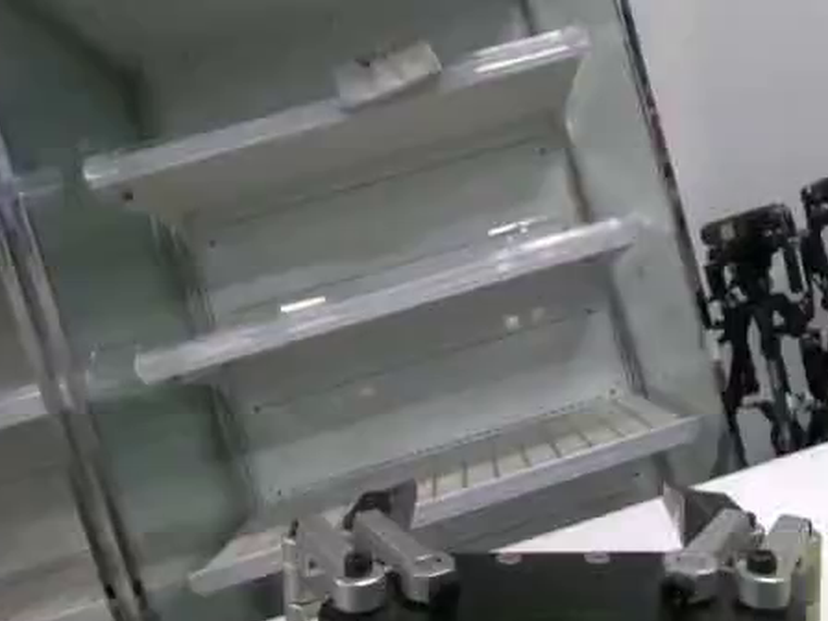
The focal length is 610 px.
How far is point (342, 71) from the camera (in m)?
1.021
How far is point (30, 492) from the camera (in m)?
1.320
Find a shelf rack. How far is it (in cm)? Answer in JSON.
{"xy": [509, 85], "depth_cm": 111.9}
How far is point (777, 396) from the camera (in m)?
1.184
